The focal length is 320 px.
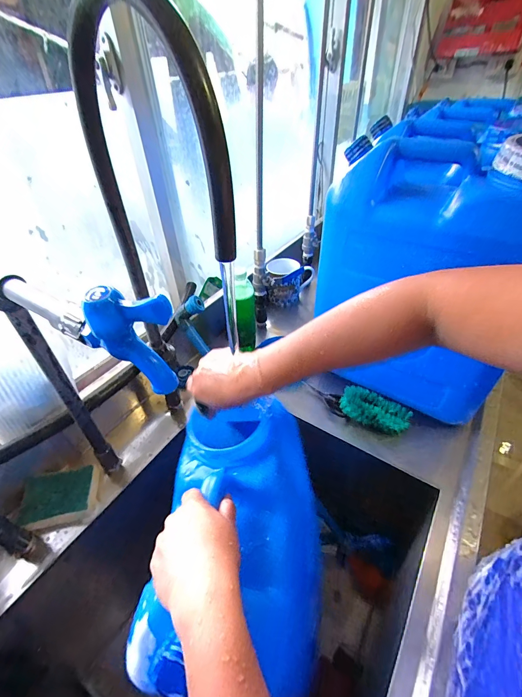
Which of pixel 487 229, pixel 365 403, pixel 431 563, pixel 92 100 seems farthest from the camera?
pixel 365 403

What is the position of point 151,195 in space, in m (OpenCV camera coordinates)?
(-0.217, -0.304, 0.637)

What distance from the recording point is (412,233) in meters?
0.419

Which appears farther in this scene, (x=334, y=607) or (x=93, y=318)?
(x=334, y=607)

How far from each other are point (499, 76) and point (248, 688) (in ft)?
6.487

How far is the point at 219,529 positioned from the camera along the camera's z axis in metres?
0.302

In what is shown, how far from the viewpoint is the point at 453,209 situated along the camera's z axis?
0.395 meters

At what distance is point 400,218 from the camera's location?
42.1cm

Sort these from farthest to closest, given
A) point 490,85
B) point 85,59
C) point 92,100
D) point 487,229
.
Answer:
point 490,85, point 487,229, point 92,100, point 85,59

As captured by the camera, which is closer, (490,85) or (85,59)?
(85,59)

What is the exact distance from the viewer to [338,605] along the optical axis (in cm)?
67.4

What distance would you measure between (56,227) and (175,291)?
27.5 cm

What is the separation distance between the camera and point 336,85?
0.940 m

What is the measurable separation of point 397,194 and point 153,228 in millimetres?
479

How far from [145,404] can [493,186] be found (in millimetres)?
666

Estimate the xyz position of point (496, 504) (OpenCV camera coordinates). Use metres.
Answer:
(0.978, 0.646, 1.331)

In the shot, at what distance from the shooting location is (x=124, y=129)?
1.797ft

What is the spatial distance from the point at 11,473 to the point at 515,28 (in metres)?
1.948

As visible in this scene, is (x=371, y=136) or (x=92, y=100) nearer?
(x=92, y=100)

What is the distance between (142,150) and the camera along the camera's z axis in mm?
579

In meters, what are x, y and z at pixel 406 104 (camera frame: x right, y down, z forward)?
(0.674, -1.130, 1.484)

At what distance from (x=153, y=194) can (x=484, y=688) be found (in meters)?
0.786

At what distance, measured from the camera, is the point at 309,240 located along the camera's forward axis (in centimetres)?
87.7
